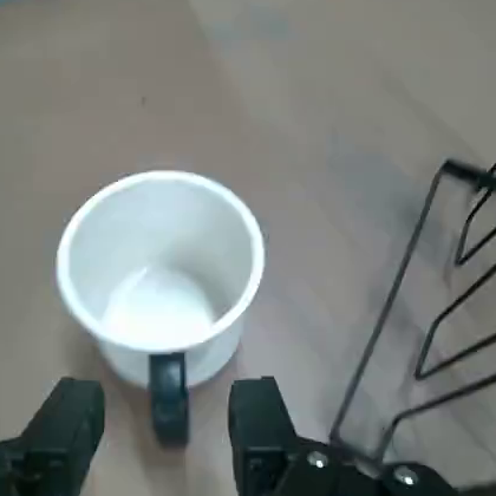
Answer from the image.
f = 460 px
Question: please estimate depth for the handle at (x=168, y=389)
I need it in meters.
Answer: 0.189

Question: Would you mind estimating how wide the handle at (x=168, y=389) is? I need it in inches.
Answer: 0.6

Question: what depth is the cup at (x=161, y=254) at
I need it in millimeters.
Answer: 285

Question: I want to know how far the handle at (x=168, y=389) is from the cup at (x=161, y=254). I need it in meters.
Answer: 0.112

